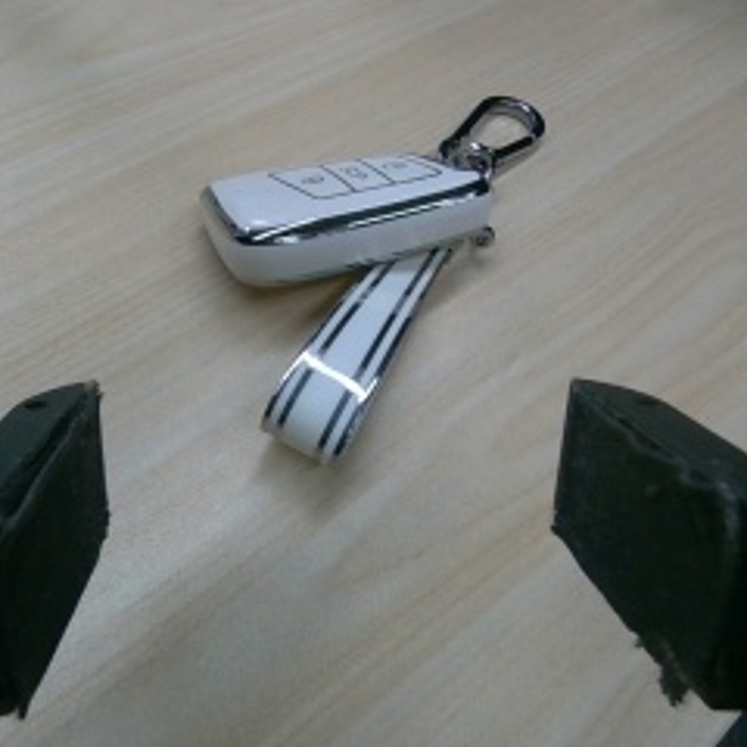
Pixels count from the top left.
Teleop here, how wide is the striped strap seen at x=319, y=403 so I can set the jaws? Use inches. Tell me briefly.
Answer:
About 0.6 in, judging by the image.
